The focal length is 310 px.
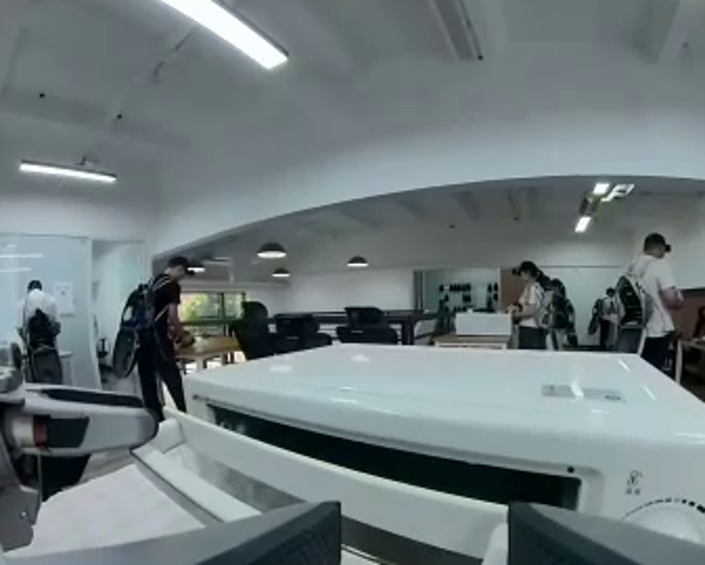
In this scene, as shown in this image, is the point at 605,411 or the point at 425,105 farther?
the point at 425,105

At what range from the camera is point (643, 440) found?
82 millimetres

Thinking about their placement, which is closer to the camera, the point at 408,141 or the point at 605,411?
the point at 605,411

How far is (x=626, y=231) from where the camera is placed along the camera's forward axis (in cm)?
361.7

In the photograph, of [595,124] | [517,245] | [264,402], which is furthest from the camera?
[517,245]

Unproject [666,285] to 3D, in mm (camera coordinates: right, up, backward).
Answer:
(2461, 113, -1774)

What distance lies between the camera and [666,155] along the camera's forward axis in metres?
1.737

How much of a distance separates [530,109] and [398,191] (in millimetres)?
1372

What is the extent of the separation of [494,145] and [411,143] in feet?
2.543

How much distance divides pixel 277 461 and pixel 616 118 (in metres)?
3.181

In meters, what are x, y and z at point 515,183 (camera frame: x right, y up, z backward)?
(1.345, 0.906, -2.474)

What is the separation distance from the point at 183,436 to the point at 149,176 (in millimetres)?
6101

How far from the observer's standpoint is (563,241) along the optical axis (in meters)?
4.083

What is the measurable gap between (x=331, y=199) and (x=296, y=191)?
0.513 metres

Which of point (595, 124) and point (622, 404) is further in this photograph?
point (595, 124)

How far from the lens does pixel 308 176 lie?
3.527m

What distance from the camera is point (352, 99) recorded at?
3269mm

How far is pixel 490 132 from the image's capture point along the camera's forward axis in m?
2.527

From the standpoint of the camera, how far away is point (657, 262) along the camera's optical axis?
1.874m

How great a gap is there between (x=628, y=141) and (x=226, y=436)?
3111mm

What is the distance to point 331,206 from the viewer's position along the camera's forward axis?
3.418 meters

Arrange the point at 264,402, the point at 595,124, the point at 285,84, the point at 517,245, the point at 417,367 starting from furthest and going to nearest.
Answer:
the point at 517,245, the point at 285,84, the point at 595,124, the point at 417,367, the point at 264,402

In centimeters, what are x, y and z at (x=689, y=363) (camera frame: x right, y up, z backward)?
(482.6, -91.9, -284.9)
